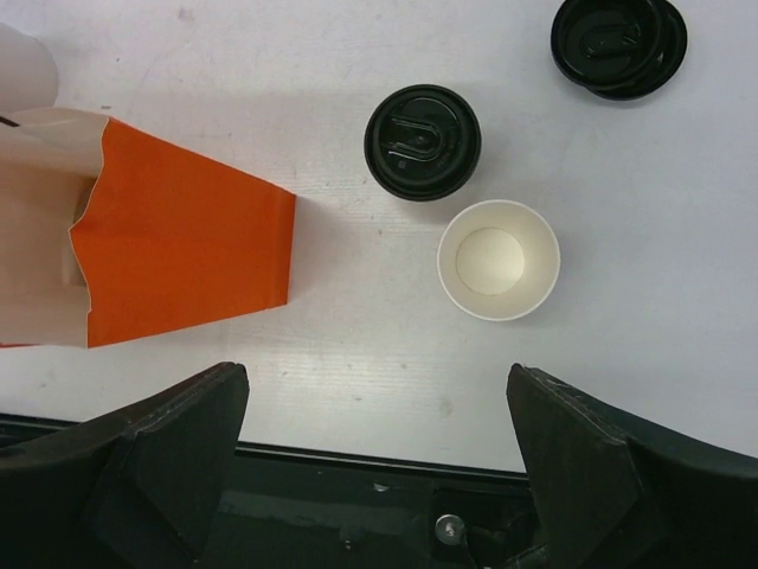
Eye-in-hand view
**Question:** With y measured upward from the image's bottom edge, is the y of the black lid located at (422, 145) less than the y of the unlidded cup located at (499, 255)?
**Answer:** No

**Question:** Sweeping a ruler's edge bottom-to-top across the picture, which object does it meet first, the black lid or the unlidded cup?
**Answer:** The unlidded cup

